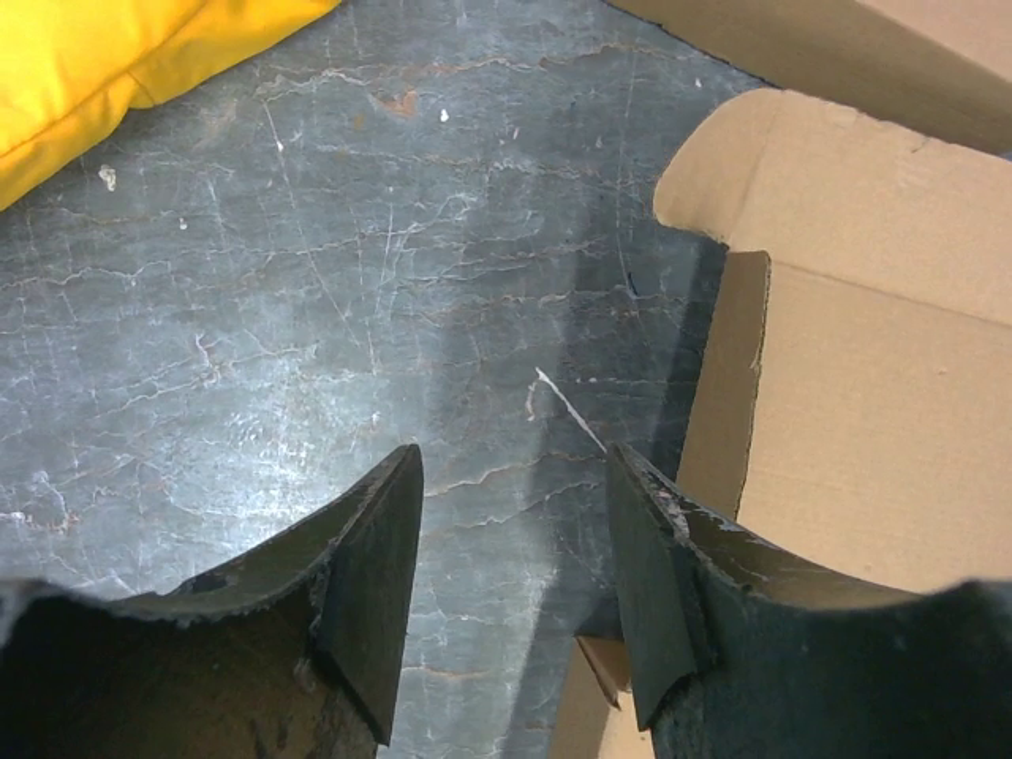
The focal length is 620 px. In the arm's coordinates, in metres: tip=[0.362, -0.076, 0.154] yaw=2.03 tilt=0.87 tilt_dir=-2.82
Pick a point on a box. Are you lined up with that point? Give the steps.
Box: pixel (851, 418)
Going straight down, the gripper lands at: (460, 415)
Error right in the picture ~ 0.156 m
Error up in the picture ~ 0.000 m
Picture right, in the arm's axes = (cos(yaw), sin(yaw)) = (cos(2.03), sin(2.03)) = (-0.443, 0.896)
Picture up, in the arm's axes = (-sin(yaw), cos(yaw)) = (-0.896, -0.443)
Move = error right * picture right + error up * picture up = 0.156 * (-0.443, 0.896) + 0.000 * (-0.896, -0.443) = (-0.069, 0.140) m
Goal = tip + move = (0.362, -0.076) + (-0.069, 0.140) = (0.293, 0.064) m
Length of the move = sqrt((-0.069)**2 + 0.140**2) = 0.156 m
Lined up (within 0.02 m)? 0.156 >= 0.02, so no
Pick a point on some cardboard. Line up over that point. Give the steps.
Cardboard: pixel (922, 64)
Going straight down, the gripper lands at: (460, 415)
Error right in the picture ~ 0.190 m
Error up in the picture ~ 0.147 m
Picture right, in the arm's axes = (cos(yaw), sin(yaw)) = (cos(2.03), sin(2.03)) = (-0.443, 0.896)
Picture up, in the arm's axes = (-sin(yaw), cos(yaw)) = (-0.896, -0.443)
Move = error right * picture right + error up * picture up = 0.190 * (-0.443, 0.896) + 0.147 * (-0.896, -0.443) = (-0.216, 0.105) m
Goal = tip + move = (0.362, -0.076) + (-0.216, 0.105) = (0.146, 0.029) m
Length of the move = sqrt((-0.216)**2 + 0.105**2) = 0.240 m
Lined up before moving (within 0.02 m)? 0.240 >= 0.02, so no
